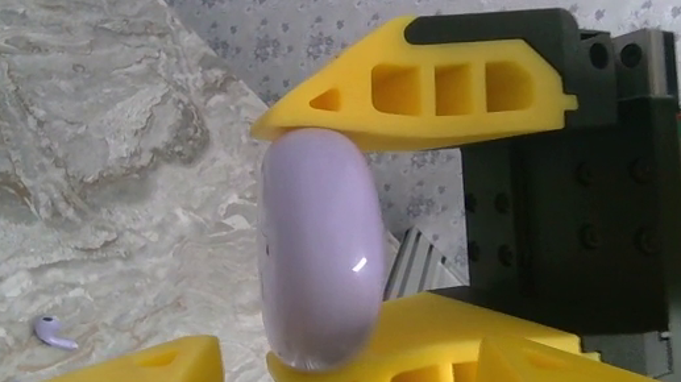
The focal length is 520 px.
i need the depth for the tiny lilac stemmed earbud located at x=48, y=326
The image puts the tiny lilac stemmed earbud located at x=48, y=326 at a depth of 36.0 cm.
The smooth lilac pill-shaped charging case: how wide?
Width-wise, the smooth lilac pill-shaped charging case comes in at 2.3 cm.
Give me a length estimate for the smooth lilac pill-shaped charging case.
A ruler laid along the smooth lilac pill-shaped charging case would read about 4.4 cm.
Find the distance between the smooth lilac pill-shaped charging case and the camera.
Along the camera's viewing axis, the smooth lilac pill-shaped charging case is 8.5 cm out.
